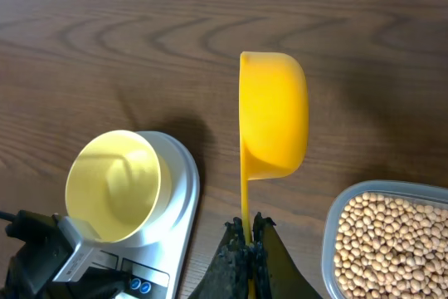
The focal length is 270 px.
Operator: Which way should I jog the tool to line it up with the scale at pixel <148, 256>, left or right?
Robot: left
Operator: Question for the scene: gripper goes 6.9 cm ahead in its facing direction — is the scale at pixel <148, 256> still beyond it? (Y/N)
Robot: Y
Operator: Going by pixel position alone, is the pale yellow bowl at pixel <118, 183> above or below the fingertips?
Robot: above
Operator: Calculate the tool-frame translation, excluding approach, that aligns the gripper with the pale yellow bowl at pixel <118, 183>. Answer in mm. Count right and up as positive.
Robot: -155, -107
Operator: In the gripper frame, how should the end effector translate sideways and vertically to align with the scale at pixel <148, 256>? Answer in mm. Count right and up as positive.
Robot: -112, -177
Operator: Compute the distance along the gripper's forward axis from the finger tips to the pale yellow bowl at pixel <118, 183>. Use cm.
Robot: 21.1
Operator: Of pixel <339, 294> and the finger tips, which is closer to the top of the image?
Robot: the finger tips
